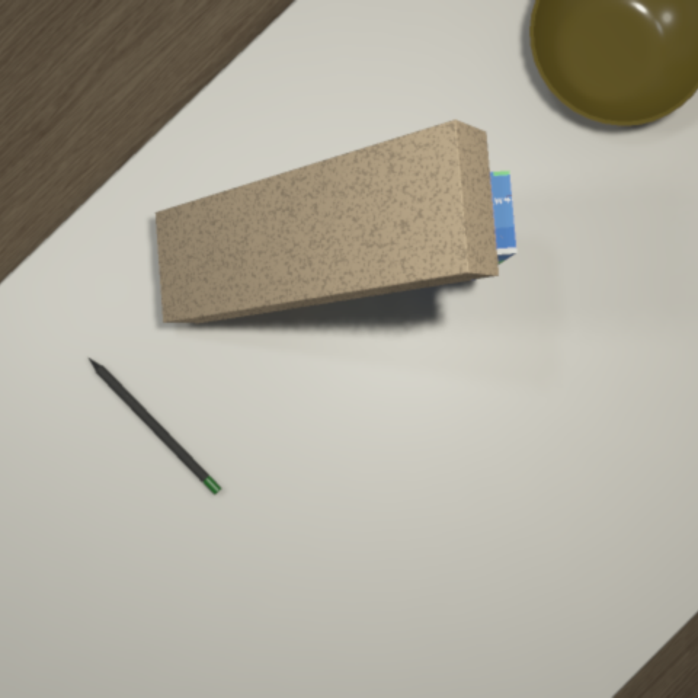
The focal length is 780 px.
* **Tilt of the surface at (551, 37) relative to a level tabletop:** 38 degrees
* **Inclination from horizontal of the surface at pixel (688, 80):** 57 degrees
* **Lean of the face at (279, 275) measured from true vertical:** 51 degrees
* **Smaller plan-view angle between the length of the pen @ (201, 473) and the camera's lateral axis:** 45 degrees
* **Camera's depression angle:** 88 degrees
